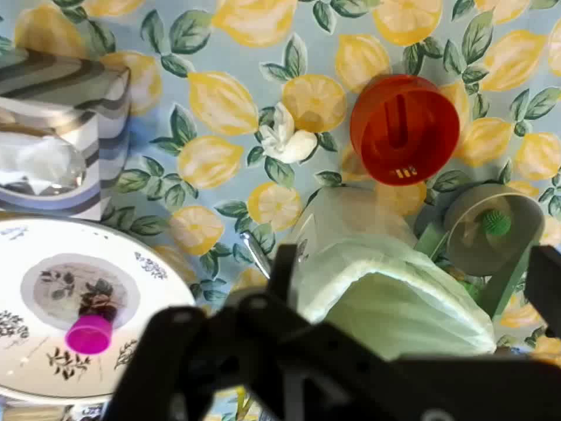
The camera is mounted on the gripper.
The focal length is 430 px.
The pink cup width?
57 mm
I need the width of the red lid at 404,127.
122 mm
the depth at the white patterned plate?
576 mm
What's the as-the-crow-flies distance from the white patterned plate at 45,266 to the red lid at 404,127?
511 mm
